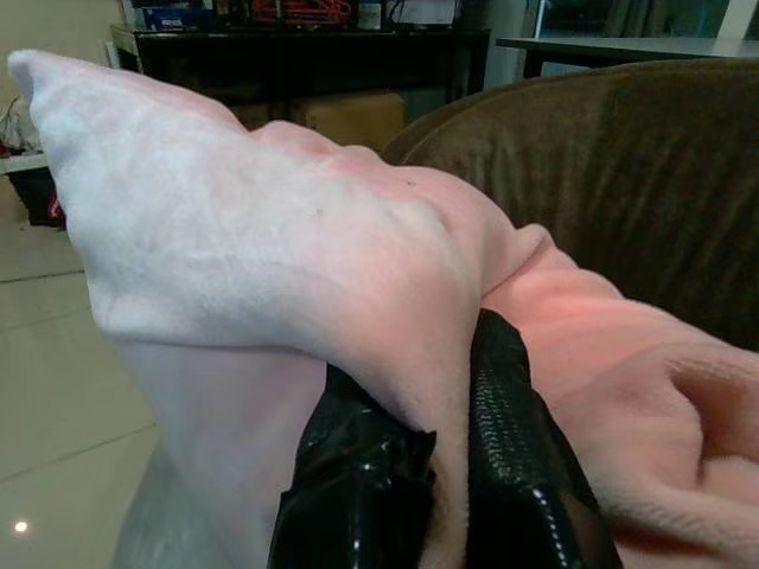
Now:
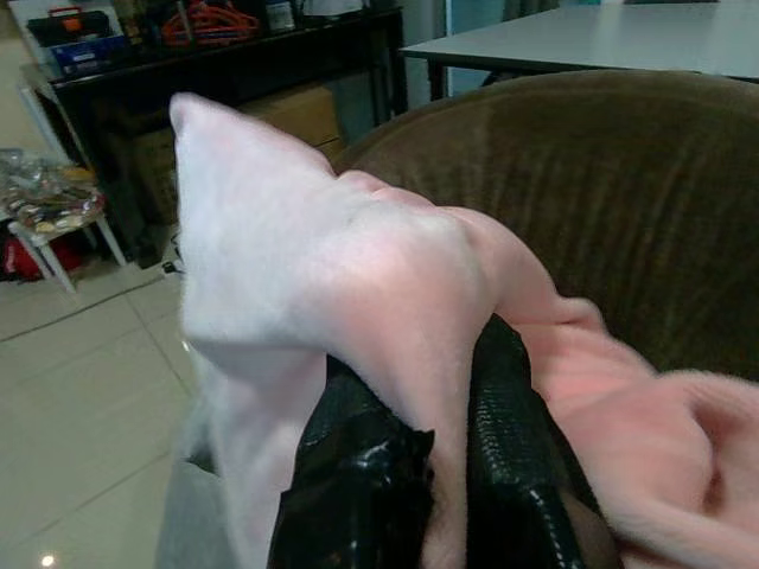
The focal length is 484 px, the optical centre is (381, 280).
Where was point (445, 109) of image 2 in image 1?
[555, 82]
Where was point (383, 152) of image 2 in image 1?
[477, 116]
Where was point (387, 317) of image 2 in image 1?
moved
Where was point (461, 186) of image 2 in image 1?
[561, 168]
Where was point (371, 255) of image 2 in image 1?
moved
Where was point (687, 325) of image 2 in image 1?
out of view
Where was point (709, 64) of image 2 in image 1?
out of view
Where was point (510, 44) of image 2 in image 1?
[626, 44]
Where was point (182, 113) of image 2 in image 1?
moved
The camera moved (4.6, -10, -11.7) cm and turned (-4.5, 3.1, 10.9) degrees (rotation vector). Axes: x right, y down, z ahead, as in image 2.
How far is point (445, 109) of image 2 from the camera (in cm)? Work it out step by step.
Match in image 1: (555, 82)
Lens distortion: small
With the camera's turn undone = (555, 82) rotated by (4.5, -3.1, -10.9) degrees = (487, 12)
Parallax in y = 12 - 109 = -97 px
Pixels from centre = 12 - 280 = -268 px
Depth = (focal length * move down - pixels from centre * move ahead) / parallax = (484 * (-10) - (-268) * (-11.7)) / (-97) = (-4840 - 3135.6) / (-97) = -7975.6 / (-97) = 82.2 cm
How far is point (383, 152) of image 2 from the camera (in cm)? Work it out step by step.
Match in image 1: (477, 116)
Lens distortion: small
With the camera's turn undone = (477, 116) rotated by (4.5, -3.1, -10.9) degrees = (416, 61)
Parallax in y = 61 - 152 = -91 px
Pixels from centre = 61 - 280 = -219 px
Depth = (focal length * move down - pixels from centre * move ahead) / parallax = (484 * (-10) - (-219) * (-11.7)) / (-91) = (-4840 - 2562.3) / (-91) = -7402.3 / (-91) = 81.3 cm
